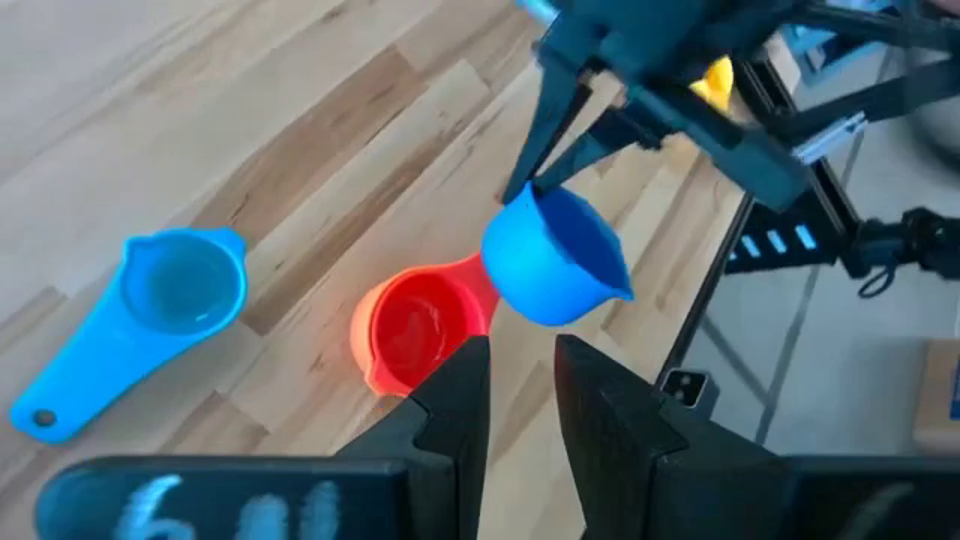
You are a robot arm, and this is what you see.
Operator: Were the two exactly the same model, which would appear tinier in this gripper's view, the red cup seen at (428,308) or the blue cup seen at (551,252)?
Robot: the red cup
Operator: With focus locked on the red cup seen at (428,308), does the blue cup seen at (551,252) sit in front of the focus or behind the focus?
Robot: in front of the focus
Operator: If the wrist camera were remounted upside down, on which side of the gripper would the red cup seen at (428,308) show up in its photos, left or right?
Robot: right
